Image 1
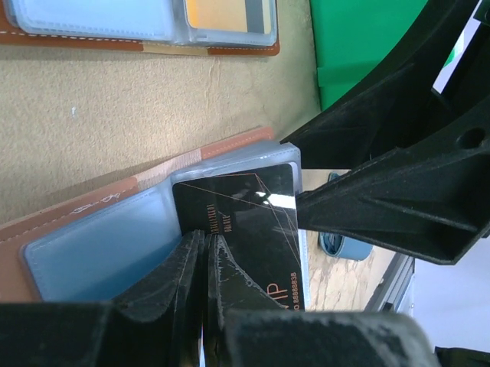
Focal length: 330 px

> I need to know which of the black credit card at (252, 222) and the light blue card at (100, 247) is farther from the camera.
black credit card
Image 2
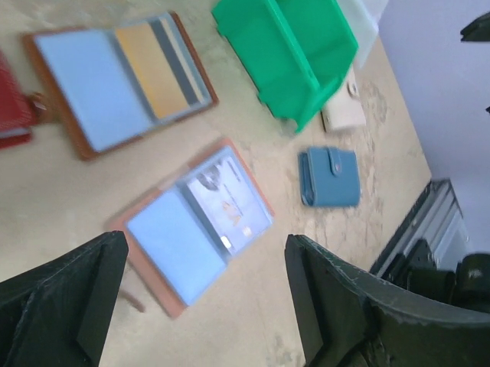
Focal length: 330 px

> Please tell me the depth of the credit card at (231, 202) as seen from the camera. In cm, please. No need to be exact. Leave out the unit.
33
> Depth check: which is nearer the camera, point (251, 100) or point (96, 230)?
point (96, 230)
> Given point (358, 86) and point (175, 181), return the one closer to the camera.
point (175, 181)
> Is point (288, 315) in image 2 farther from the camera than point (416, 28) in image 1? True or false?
True
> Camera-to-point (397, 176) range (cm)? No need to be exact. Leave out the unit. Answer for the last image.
60
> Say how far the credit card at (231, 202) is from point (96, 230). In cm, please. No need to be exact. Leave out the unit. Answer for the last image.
13
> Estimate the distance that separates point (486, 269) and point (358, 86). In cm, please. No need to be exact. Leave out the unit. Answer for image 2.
32
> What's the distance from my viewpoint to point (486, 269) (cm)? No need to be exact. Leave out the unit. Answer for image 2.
46
